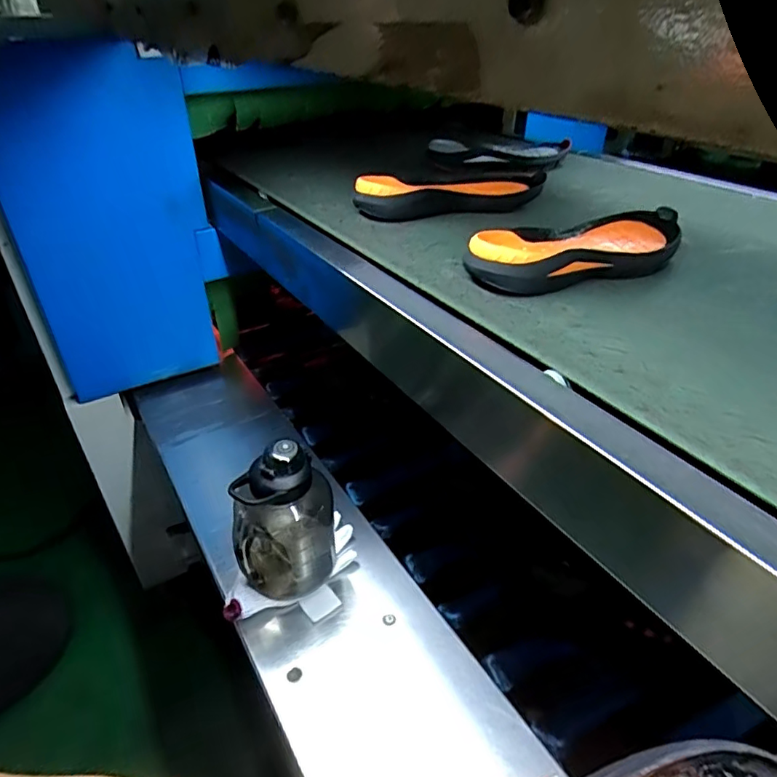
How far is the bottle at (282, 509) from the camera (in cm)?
69.7
